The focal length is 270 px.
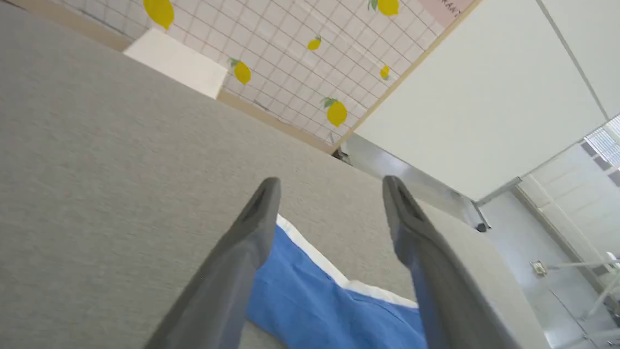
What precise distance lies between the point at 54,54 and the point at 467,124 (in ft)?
4.568

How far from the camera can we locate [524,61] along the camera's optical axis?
1.008m

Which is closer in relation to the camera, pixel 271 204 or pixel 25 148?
pixel 271 204

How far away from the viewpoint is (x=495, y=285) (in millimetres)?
507

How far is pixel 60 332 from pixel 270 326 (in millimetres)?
125

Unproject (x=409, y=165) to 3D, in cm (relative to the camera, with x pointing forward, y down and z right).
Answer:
(153.0, -5.2, 57.3)

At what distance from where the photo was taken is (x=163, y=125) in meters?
0.277

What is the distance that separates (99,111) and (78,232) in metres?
0.122

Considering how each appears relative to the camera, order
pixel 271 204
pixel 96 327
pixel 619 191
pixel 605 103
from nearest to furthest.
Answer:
pixel 271 204 < pixel 96 327 < pixel 605 103 < pixel 619 191

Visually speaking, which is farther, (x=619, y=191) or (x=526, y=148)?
(x=619, y=191)

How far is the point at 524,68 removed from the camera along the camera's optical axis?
102.9cm

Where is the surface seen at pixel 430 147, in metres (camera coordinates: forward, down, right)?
(1.329, -0.137, 0.609)

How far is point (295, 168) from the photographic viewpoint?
14.16 inches

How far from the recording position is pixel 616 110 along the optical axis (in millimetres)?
1203

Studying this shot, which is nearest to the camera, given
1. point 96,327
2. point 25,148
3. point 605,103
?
point 96,327

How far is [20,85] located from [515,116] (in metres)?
1.570

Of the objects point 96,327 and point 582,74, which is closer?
point 96,327

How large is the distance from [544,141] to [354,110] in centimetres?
115.5

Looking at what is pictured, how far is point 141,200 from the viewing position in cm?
21.9

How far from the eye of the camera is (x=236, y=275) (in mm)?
71

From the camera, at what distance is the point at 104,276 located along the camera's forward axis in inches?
6.96

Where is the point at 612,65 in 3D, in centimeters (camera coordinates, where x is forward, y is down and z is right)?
(103.1, -47.3, 131.0)

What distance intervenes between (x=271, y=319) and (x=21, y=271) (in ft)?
0.515
